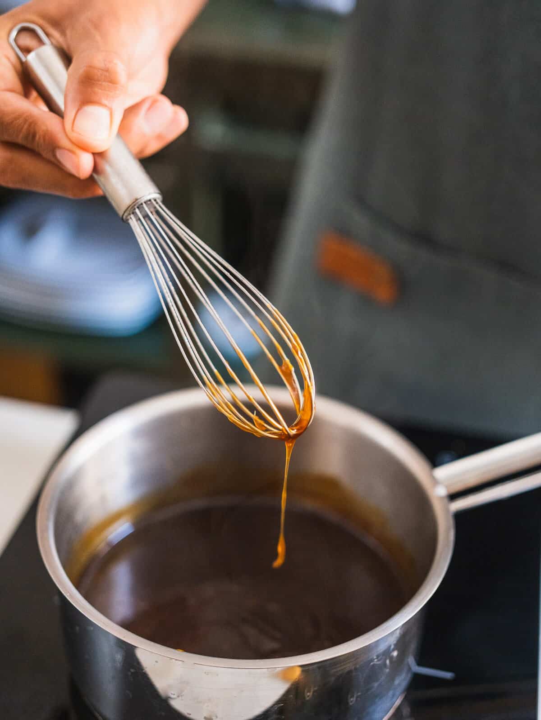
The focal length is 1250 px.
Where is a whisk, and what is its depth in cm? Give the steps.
Location: (193, 282)
Endpoints: (17, 25), (297, 434)
Apparent size = √((297 − 17)² + (434 − 25)²) = 496 px
True size ≈ 20.9 cm
Depth = focal length × true size / apparent size = 1250 × 20.9 / 496 = 52.7 cm
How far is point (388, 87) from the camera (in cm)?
72.6
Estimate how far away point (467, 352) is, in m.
0.765
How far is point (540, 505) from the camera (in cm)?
63.2
